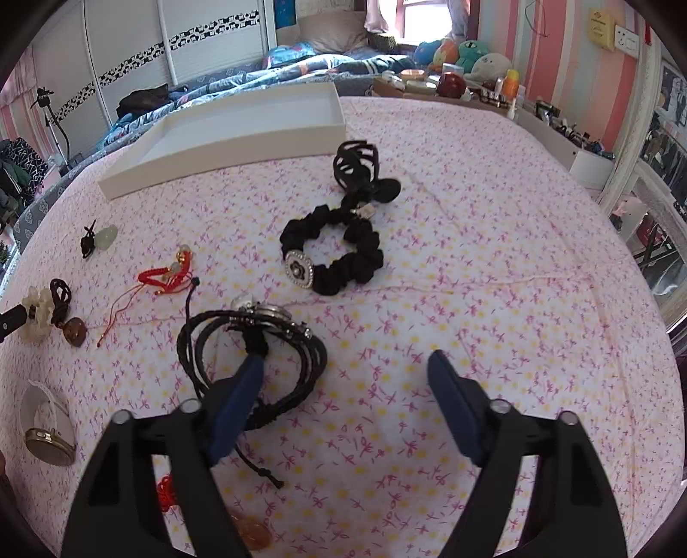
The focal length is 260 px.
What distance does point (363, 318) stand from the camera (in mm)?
143

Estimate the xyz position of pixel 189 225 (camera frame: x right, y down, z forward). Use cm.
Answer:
(-13.2, -4.8, 19.4)

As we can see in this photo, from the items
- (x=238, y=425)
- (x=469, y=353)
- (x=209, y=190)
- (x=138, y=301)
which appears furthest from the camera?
(x=209, y=190)

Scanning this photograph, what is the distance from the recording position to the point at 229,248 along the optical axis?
0.580 ft

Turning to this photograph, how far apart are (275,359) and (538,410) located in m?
0.149

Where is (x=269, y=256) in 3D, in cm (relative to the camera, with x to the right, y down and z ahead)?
(-5.0, -1.8, 17.2)

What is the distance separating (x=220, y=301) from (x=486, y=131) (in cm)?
42.3

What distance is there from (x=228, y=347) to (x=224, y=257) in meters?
0.069

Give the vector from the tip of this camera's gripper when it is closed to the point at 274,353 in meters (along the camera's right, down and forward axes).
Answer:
(-0.038, 0.001, 0.003)

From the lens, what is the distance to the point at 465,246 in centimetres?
17.6

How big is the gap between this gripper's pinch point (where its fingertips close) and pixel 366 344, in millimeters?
13

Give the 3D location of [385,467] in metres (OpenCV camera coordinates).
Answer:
(0.019, 0.082, 0.096)

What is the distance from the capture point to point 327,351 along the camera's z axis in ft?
0.438

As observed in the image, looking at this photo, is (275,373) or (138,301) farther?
(138,301)

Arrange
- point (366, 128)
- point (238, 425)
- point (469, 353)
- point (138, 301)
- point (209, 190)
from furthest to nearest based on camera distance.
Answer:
point (366, 128) → point (209, 190) → point (138, 301) → point (469, 353) → point (238, 425)

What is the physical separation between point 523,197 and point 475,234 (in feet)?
0.333

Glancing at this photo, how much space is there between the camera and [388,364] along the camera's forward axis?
0.128 m

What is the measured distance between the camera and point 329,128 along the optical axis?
0.228 metres

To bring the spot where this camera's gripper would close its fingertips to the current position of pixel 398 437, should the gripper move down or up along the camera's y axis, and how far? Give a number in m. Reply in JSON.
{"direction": "down", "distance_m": 0.034}

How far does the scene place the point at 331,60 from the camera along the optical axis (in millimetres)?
1035

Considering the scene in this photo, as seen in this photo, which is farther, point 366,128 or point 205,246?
point 366,128

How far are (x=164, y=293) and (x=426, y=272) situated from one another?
17.9cm

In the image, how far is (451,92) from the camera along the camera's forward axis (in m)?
0.455

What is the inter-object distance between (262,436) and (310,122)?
0.354 m

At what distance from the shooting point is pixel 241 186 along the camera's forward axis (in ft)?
0.732

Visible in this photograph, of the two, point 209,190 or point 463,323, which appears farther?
point 209,190

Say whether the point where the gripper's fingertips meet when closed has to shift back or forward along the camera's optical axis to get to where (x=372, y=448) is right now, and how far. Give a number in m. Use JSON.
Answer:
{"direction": "back", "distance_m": 0.027}
